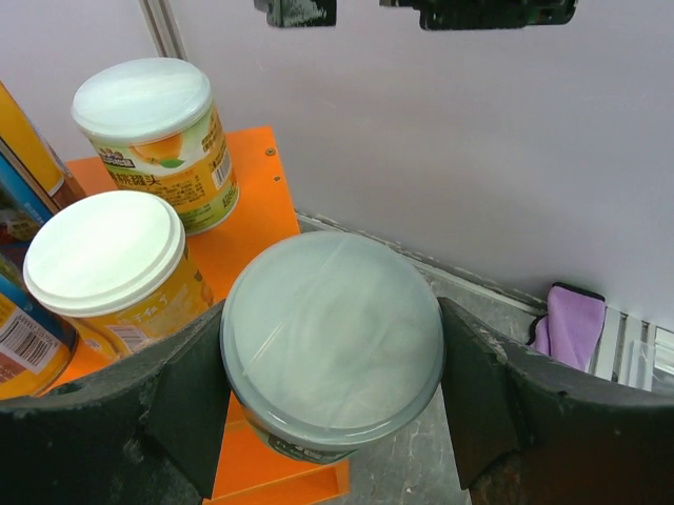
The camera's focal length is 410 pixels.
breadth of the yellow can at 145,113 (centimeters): 7.2
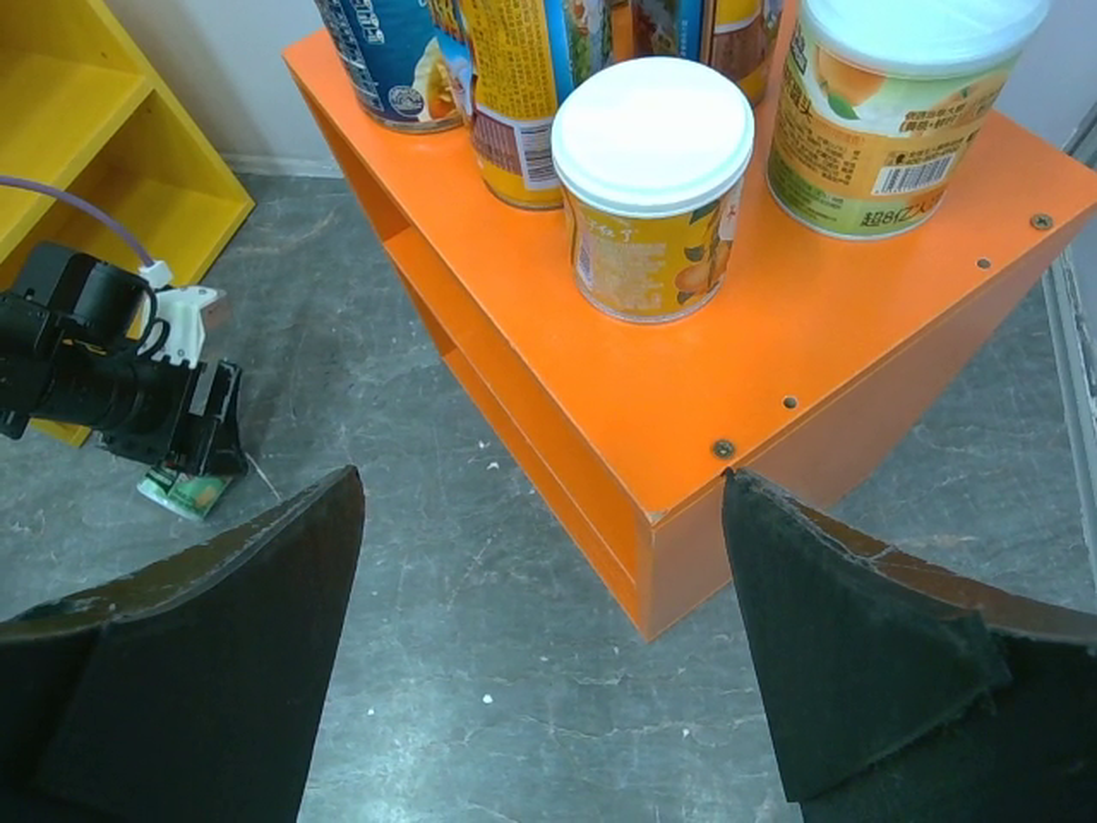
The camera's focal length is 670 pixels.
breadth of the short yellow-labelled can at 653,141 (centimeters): 5.8
